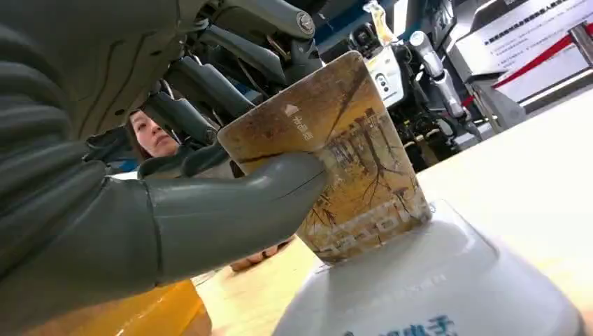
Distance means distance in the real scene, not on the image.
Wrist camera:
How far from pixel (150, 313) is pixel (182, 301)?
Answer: 2.9 centimeters
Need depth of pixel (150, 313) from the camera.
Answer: 20.0 centimeters
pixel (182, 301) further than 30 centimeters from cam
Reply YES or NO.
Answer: NO
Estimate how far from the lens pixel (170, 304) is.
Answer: 21.5 centimeters
